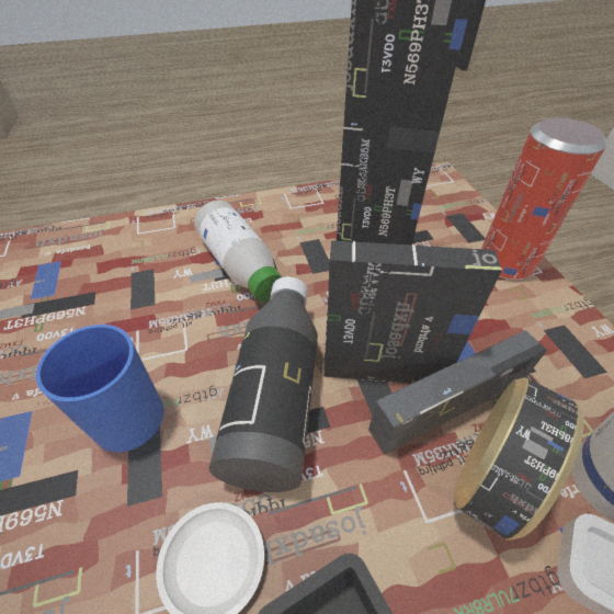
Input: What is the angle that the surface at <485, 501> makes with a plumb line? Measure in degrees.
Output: approximately 17 deg
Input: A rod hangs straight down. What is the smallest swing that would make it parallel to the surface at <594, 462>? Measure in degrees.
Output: approximately 3 deg
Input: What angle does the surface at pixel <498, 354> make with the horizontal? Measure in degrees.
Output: approximately 0 deg
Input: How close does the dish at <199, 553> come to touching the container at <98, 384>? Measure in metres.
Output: approximately 0.063 m
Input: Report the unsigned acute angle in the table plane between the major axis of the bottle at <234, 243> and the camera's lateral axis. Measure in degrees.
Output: approximately 58 deg
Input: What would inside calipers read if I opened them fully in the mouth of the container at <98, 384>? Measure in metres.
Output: approximately 0.049 m
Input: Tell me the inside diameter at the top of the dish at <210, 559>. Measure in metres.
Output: approximately 0.053 m
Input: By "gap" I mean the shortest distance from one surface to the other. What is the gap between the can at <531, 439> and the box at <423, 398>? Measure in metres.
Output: approximately 0.011 m
